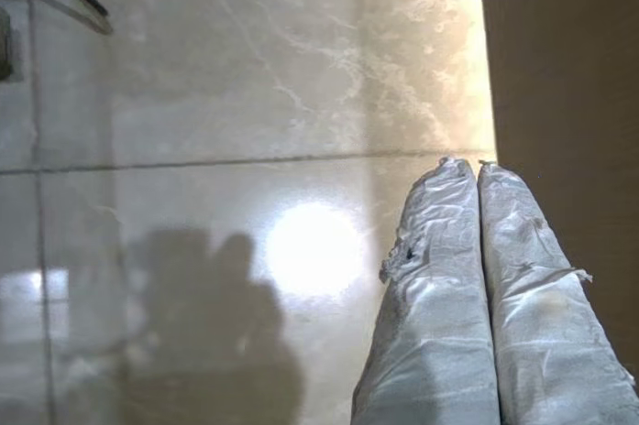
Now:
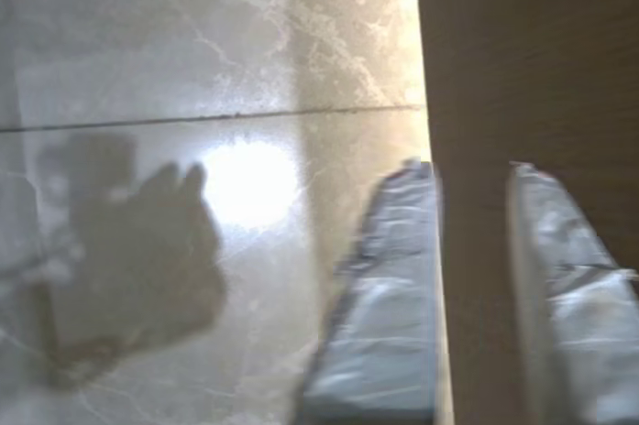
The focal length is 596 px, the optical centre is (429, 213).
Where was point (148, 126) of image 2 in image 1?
[227, 167]
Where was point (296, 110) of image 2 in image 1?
[365, 153]
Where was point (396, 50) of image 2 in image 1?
[462, 97]
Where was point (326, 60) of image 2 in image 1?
[395, 106]
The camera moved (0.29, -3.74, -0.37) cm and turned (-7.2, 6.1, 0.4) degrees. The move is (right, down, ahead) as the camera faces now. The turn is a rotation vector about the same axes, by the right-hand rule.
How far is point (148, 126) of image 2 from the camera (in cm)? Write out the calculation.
In image 1: (227, 167)
Lens distortion: small
Without the rotation = (227, 167) rotated by (7.2, -6.1, -0.4) degrees = (148, 88)
Parallax in y = 88 - 126 = -38 px
Pixels from centre = 88 - 213 = -125 px
Depth = (focal length * move down - pixels from centre * move ahead) / parallax = (596 * (-3.74) - (-125) * (-0.37)) / (-38) = (-2229.04 - 46.25) / (-38) = -2275.29 / (-38) = 59.9 cm
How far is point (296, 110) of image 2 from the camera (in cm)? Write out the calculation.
In image 1: (365, 153)
Lens distortion: small
Without the rotation = (365, 153) rotated by (7.2, -6.1, -0.4) degrees = (297, 75)
Parallax in y = 75 - 110 = -35 px
Pixels from centre = 75 - 213 = -138 px
Depth = (focal length * move down - pixels from centre * move ahead) / parallax = (596 * (-3.74) - (-138) * (-0.37)) / (-35) = (-2229.04 - 51.06) / (-35) = -2280.1 / (-35) = 65.1 cm
